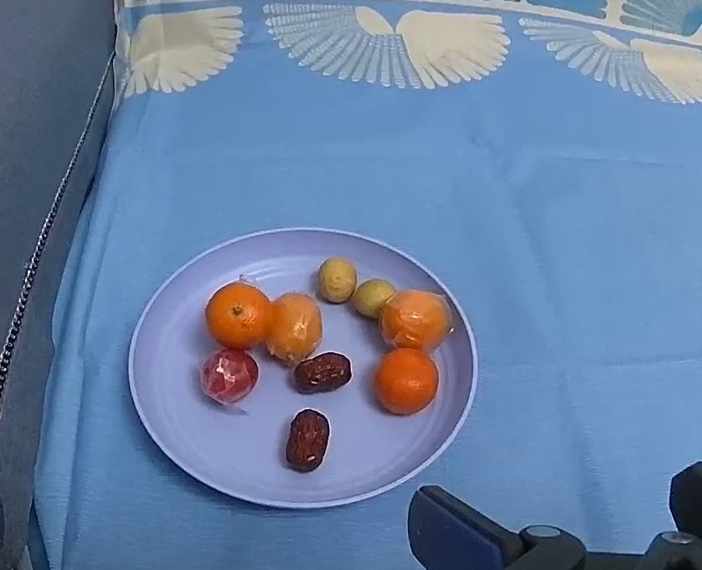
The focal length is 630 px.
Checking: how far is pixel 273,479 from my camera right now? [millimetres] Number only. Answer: 320
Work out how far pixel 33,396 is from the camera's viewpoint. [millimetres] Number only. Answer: 322
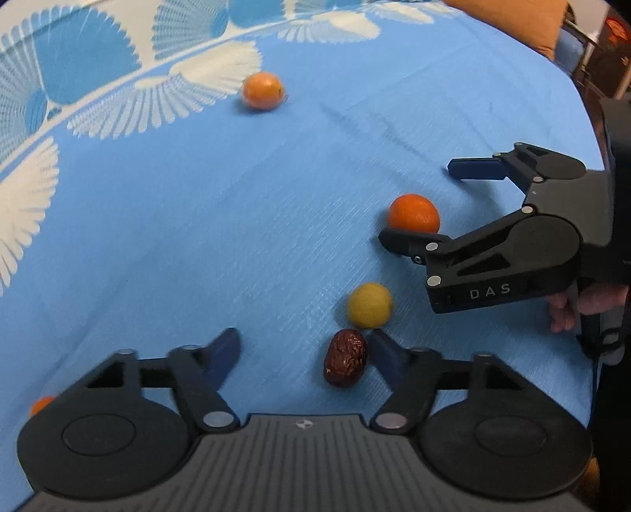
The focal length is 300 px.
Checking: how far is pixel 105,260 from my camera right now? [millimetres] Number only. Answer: 176
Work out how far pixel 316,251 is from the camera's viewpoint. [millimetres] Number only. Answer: 185
